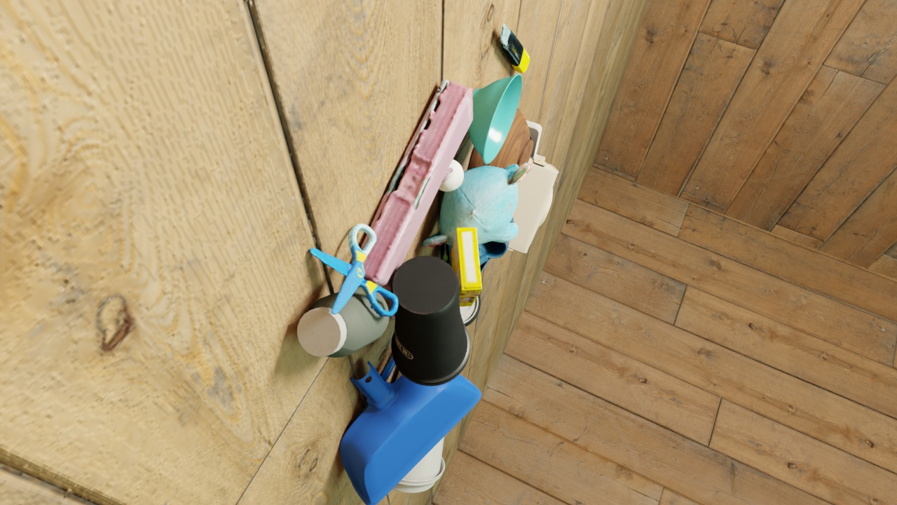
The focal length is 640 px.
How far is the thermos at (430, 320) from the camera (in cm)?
78.0
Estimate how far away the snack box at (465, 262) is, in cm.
81.5
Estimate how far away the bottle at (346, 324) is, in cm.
61.9
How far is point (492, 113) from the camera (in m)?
0.817
